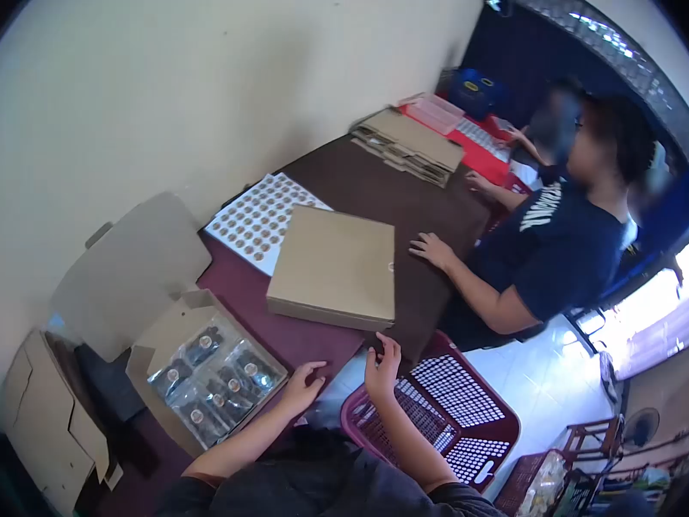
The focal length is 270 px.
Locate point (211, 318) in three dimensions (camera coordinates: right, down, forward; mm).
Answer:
(-376, 168, 669)

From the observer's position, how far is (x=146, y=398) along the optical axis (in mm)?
480

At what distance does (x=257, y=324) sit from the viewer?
2.255 feet

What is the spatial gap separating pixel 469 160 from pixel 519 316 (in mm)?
1088

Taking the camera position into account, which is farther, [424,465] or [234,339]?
[234,339]

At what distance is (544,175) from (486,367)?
1433 millimetres

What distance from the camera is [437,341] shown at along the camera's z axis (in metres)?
0.747

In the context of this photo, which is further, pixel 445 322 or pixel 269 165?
pixel 269 165

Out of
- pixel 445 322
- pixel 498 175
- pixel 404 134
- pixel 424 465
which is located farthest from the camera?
pixel 498 175

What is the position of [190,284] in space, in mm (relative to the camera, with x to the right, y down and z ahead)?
(-469, 79, 707)

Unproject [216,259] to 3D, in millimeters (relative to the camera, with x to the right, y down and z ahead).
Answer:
(-397, 3, 750)

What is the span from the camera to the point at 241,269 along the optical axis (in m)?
0.736

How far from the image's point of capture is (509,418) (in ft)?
2.174

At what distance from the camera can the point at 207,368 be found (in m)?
0.573

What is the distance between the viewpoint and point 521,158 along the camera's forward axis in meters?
1.473

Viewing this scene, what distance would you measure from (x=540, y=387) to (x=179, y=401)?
2.266 metres

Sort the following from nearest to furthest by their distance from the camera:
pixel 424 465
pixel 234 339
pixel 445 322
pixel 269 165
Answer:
pixel 424 465
pixel 234 339
pixel 445 322
pixel 269 165

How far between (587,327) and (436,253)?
2.365 m

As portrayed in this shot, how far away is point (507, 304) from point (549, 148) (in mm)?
1660

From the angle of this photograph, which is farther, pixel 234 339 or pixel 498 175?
pixel 498 175

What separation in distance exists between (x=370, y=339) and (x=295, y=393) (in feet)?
1.057

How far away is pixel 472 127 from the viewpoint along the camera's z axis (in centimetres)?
167.1

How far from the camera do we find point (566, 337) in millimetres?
1732
